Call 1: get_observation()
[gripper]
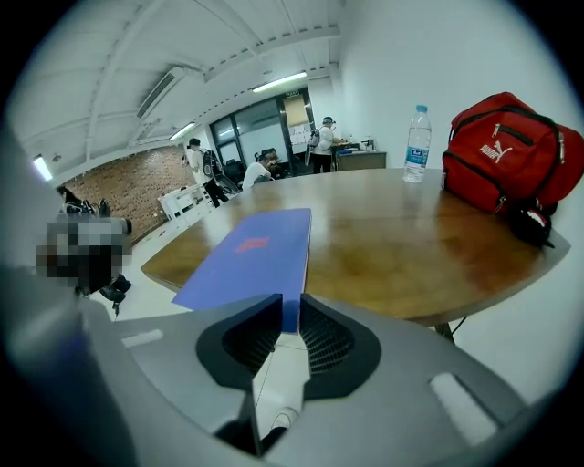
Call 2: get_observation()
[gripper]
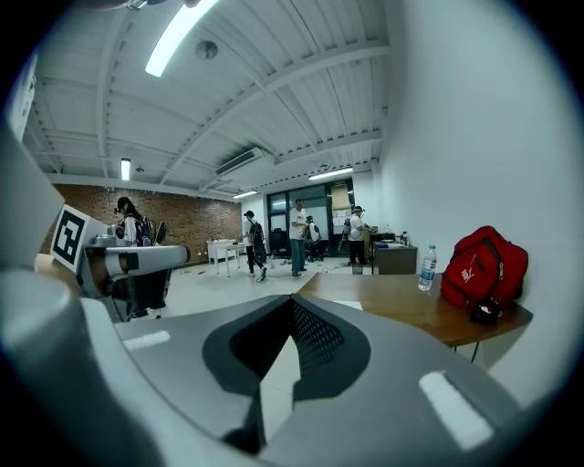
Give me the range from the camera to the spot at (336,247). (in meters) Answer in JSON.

{"value_m": 4.31}

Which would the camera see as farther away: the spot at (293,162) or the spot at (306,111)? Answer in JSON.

{"value": "spot at (293,162)"}

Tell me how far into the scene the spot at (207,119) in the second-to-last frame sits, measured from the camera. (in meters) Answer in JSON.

{"value_m": 3.30}

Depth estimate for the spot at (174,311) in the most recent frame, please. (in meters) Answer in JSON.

{"value_m": 1.46}

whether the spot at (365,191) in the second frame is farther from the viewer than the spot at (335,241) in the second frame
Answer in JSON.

{"value": false}

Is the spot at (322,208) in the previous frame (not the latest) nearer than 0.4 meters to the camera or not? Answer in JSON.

{"value": true}

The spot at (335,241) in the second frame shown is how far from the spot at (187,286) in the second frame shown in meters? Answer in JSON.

{"value_m": 4.16}

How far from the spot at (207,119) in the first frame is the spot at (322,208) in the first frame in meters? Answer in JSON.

{"value_m": 5.41}

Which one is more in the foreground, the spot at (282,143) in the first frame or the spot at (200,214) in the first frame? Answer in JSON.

{"value": "spot at (200,214) in the first frame"}

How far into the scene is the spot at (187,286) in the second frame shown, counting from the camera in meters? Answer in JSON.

{"value_m": 2.34}

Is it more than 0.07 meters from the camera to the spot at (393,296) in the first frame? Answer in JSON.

{"value": true}

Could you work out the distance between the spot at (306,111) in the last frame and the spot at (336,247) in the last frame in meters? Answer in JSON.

{"value_m": 3.72}

